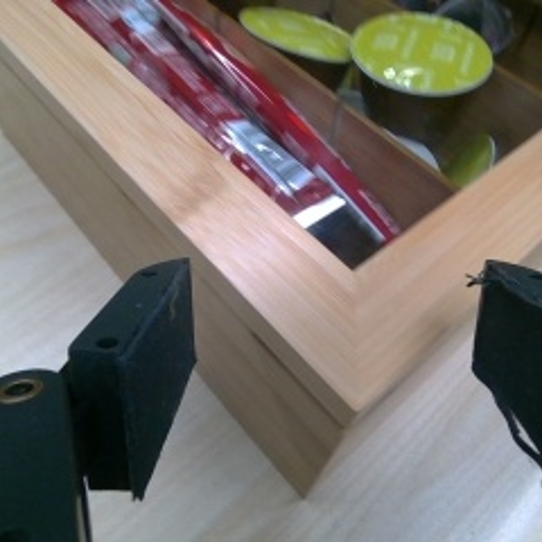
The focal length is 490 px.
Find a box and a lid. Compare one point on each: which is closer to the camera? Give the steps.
Box: pixel (317, 330), depth ≈ 10.7 cm
Lid: pixel (421, 50), depth ≈ 18.3 cm
Comparison: 10.7 < 18.3
Closer to the camera: box
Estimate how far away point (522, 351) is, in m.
0.082
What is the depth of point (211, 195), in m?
0.124
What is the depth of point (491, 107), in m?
0.200
